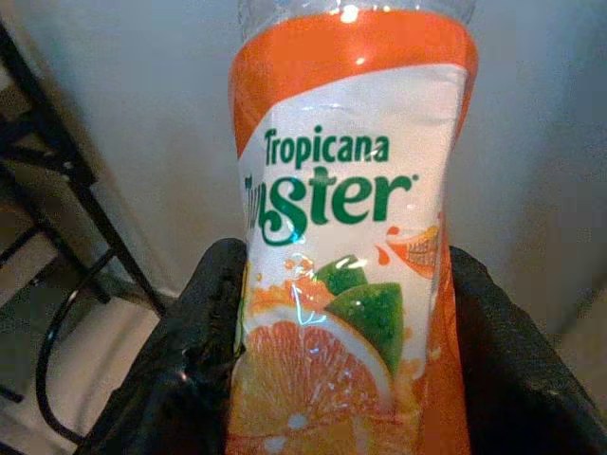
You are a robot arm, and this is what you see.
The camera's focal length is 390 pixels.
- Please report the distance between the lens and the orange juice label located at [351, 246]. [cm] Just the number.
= 6.2
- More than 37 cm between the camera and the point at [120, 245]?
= yep
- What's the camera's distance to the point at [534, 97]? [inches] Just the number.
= 13.4
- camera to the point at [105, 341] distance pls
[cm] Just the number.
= 87.3
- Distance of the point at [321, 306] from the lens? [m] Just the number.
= 0.061
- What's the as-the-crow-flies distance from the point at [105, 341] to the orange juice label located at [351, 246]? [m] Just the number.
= 0.971
